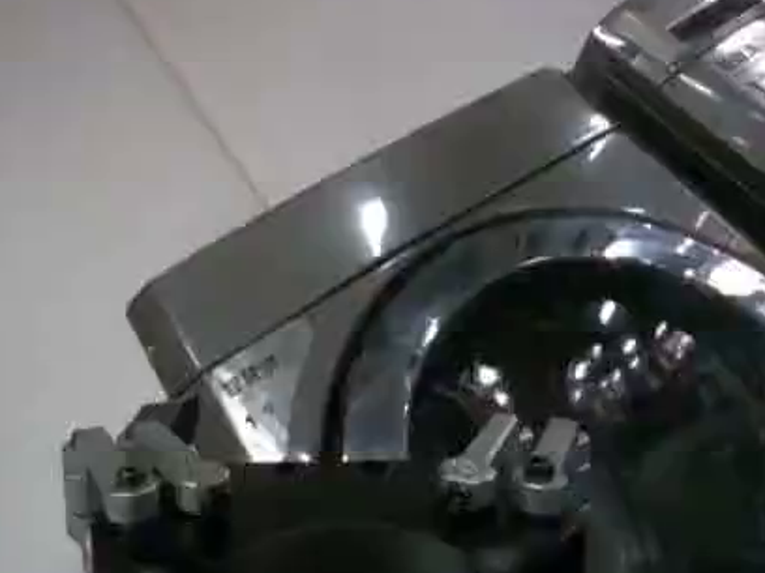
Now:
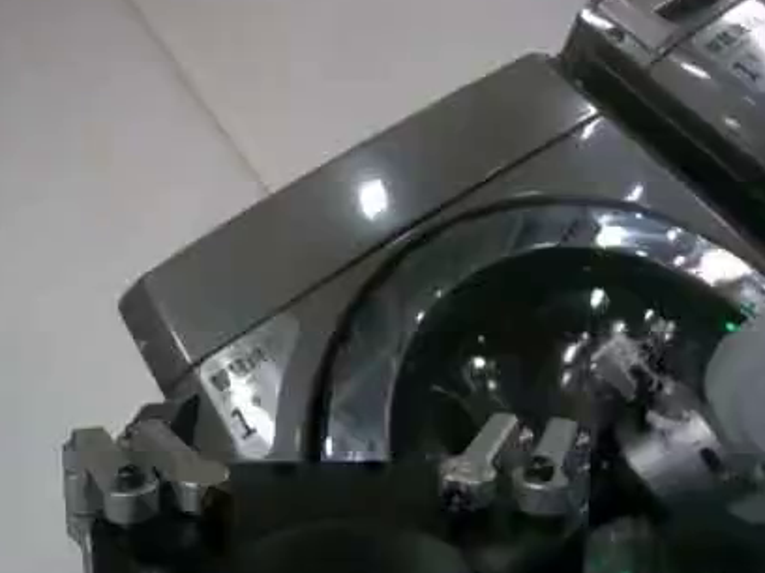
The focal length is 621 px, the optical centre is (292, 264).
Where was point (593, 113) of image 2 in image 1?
[607, 127]
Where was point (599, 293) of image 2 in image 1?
[609, 305]
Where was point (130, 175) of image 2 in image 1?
[131, 186]
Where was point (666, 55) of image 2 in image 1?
[678, 72]
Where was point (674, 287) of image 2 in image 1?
[686, 301]
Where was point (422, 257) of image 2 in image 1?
[437, 266]
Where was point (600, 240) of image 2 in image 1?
[611, 252]
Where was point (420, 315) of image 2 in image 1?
[434, 325]
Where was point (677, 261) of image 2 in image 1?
[687, 274]
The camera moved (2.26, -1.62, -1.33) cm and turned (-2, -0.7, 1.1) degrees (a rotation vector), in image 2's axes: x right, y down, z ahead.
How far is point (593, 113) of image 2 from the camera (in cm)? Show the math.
Same point in image 1: (607, 127)
Lens distortion: small
With the camera's turn undone = (607, 127) rotated by (2, 0.7, -1.1) degrees = (616, 97)
Parallax in x = 616 - 593 = 23 px
Pixels from centre = 616 - 292 = 324 px
Depth = (focal length * move right - pixels from centre * move ahead) / parallax = (621 * 2.26 - 324 * (-1.33)) / 23 = (1403.46 - (-430.92)) / 23 = 1834.38 / 23 = 79.8 cm
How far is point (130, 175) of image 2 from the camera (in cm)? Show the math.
Same point in image 1: (131, 186)
Lens distortion: small
With the camera's turn undone = (131, 186) rotated by (2, 0.7, -1.1) degrees = (137, 167)
Parallax in y = 167 - 175 = -8 px, too small to triangulate
Depth: about 180.7 cm
